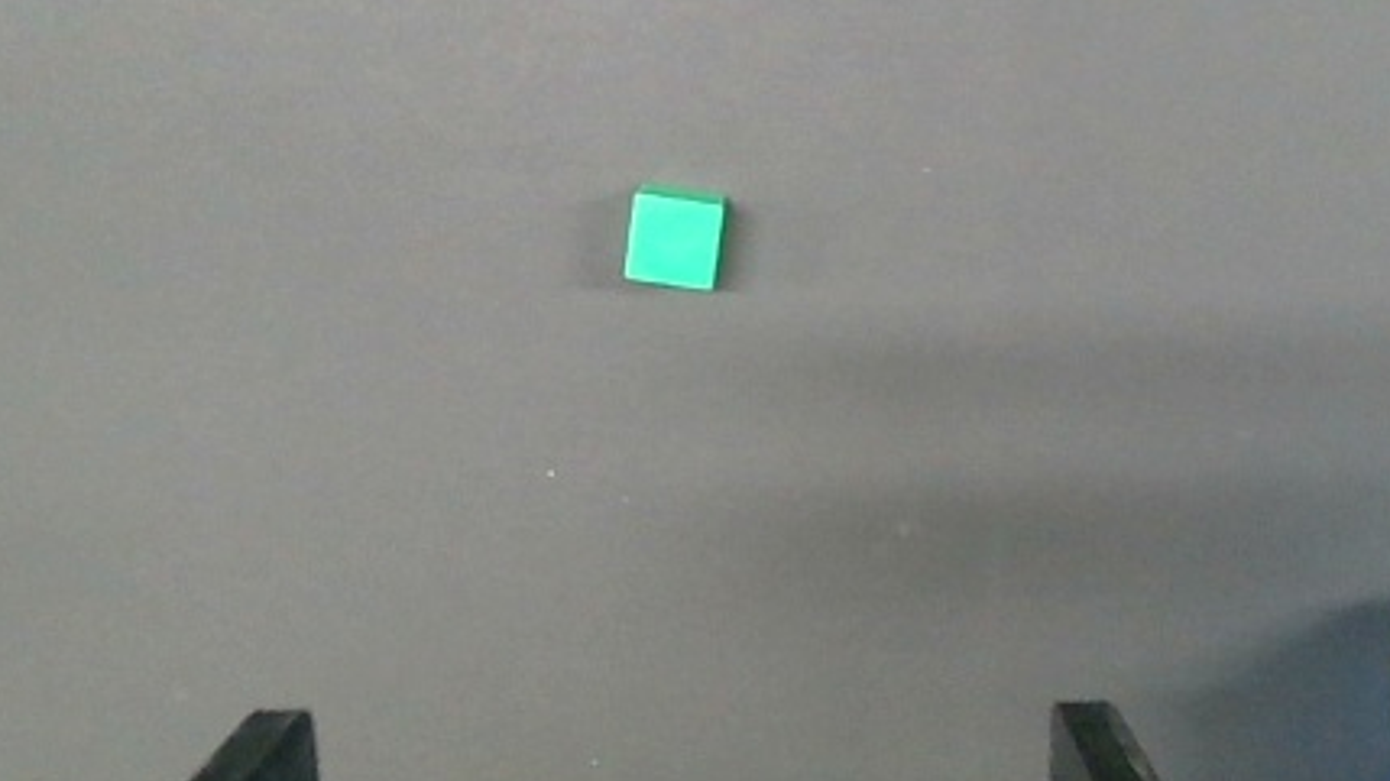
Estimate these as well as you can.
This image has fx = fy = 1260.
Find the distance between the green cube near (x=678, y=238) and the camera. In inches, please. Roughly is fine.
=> 20 inches or so.
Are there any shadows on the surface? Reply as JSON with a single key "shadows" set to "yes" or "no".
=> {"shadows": "yes"}
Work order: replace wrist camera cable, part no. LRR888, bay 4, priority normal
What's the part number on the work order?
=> LRR888
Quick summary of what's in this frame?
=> A small green block sits on a plain grey surface, with the tips of two dark gripper fingers showing at the bottom edge.
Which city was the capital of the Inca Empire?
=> Cusco was the capital of the Inca Empire.
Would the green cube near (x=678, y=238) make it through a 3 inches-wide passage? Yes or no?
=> Yes
